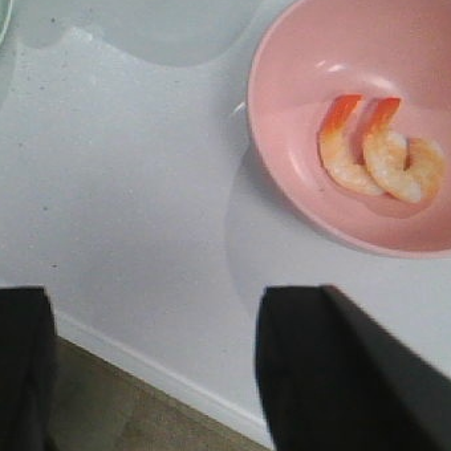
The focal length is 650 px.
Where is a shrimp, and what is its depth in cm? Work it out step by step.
Position in the image: (407, 166)
Endpoints: (370, 119), (434, 195)
Apparent span = sqrt((434 - 370)**2 + (195 - 119)**2) = 99 px
Real span ~ 4.8 cm
Depth = focal length * real span / apparent span = 650 * 4.8 / 99 = 31.5 cm
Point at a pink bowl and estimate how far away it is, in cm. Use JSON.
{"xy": [376, 37], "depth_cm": 33.8}
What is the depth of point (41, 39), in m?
0.359
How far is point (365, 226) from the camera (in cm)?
32.5
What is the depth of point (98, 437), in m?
1.031
